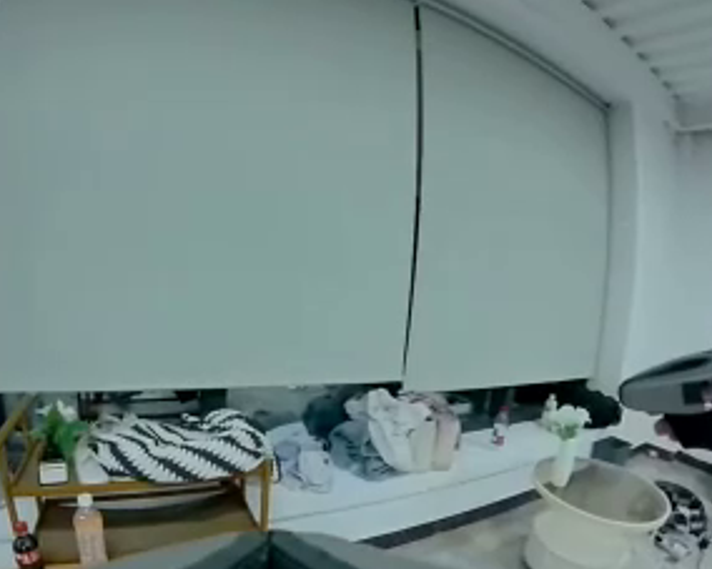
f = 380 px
The pale lowered blinds at (216, 161) is how far from the camera? Give it in cm. Leave out the unit. Answer: 128
What depth does the camera see the surface at (289, 327) at? Give it in cm. Leave out the unit. Answer: 143
Please give distance of the surface at (289, 327) from the pale lowered blinds at (216, 161). Give it in cm. Leave out the unit. Answer: 67
what's the real distance the surface at (214, 309) to the surface at (452, 16)
Give it in cm. Leave out the unit. Answer: 189
In this photo, does the surface at (201, 412) lie less than 200 centimetres from the point the shot was taken from? Reply YES or NO. Answer: YES.
Depth estimate for the surface at (452, 16), please. Give it in cm. Leave out the unit. Answer: 185
